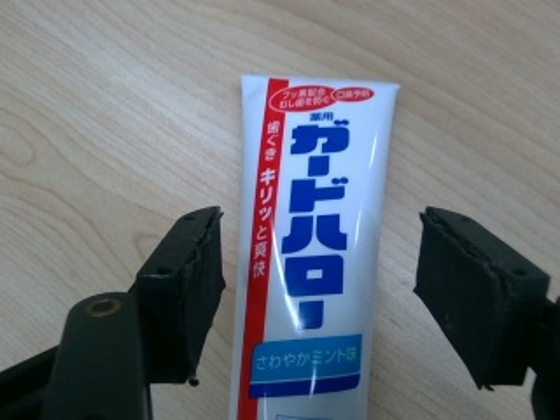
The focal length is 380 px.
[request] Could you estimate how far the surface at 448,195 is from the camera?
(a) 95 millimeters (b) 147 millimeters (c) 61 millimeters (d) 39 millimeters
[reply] (b)
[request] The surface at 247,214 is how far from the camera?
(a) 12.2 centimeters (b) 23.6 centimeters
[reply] (a)
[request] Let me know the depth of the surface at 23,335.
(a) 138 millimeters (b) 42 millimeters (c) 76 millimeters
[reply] (a)
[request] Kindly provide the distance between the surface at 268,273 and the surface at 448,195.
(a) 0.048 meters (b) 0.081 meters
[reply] (b)
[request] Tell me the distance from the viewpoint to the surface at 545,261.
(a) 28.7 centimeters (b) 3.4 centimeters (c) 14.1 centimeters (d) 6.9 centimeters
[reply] (c)
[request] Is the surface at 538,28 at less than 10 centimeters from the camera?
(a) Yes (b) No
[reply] (b)
